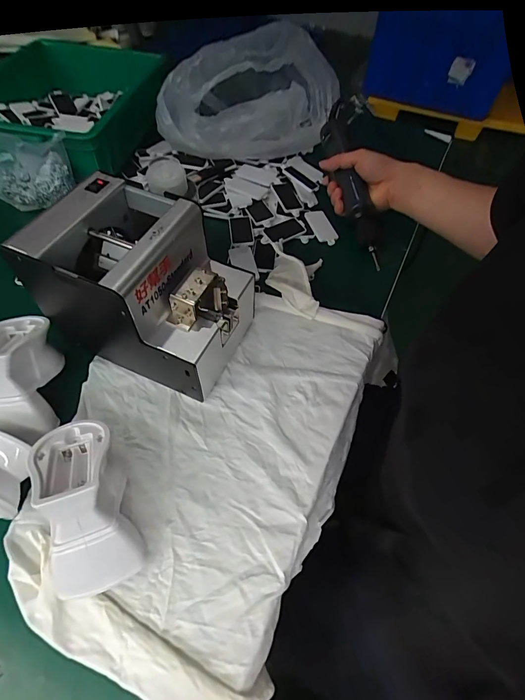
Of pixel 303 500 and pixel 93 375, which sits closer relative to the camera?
pixel 303 500

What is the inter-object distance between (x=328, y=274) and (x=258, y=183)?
199mm

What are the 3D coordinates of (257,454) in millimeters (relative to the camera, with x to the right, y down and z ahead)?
(-5, 102, 363)

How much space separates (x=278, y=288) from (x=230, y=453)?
200 millimetres

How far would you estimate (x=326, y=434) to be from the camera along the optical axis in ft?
1.236

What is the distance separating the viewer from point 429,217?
1.693 feet

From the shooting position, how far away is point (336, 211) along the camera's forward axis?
55.4cm

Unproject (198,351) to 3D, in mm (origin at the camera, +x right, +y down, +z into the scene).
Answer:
(-58, 1, 332)

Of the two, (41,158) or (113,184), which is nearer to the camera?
(113,184)

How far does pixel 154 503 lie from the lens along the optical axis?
0.334 metres

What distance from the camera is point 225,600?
0.977ft

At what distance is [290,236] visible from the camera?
0.524 metres

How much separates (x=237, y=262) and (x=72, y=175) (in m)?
0.279

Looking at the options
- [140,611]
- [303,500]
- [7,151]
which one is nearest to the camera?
[140,611]

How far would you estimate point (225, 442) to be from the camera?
36.9cm

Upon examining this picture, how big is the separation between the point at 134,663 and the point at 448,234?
58.0 cm

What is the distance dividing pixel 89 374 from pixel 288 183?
40.9 centimetres

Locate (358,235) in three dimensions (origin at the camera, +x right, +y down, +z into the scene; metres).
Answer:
(0.134, -0.160, 0.517)

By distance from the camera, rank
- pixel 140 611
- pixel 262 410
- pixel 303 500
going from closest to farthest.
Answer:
pixel 140 611, pixel 303 500, pixel 262 410

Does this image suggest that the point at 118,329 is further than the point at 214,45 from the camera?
No

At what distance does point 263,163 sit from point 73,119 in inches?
11.85

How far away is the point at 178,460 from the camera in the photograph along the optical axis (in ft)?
1.178

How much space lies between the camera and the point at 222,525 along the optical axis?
1.081 feet
